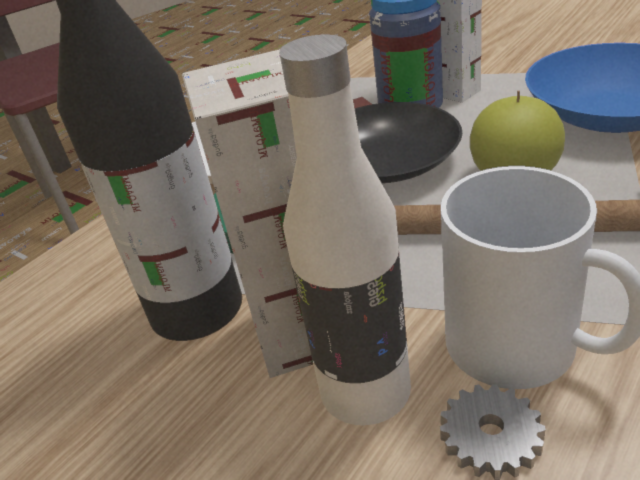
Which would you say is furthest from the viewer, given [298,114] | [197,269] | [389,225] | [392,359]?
[197,269]

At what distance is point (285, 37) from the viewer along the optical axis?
307.2 centimetres

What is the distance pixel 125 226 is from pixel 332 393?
172 mm

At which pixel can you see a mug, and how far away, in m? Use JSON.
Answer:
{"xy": [523, 289], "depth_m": 0.346}

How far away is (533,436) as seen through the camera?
1.176ft

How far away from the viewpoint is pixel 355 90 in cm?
78.7

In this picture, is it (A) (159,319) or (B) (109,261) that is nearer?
(A) (159,319)

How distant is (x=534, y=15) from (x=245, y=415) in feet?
2.46

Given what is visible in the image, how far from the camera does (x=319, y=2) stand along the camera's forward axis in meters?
3.44

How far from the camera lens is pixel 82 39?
353 millimetres

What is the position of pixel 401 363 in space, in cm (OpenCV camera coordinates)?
(4.9, 7.4, 37.7)

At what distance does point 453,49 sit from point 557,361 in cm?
41.3

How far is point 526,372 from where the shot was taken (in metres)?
0.39

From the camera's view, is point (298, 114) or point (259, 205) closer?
point (298, 114)

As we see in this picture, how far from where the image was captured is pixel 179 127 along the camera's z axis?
39.4 centimetres

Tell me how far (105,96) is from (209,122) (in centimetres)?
8.3

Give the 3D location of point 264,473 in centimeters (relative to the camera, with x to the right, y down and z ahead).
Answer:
(-3.3, 13.9, 37.6)

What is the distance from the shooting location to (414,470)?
363 millimetres

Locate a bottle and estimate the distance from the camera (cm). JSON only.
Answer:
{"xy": [342, 242], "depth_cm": 30.8}
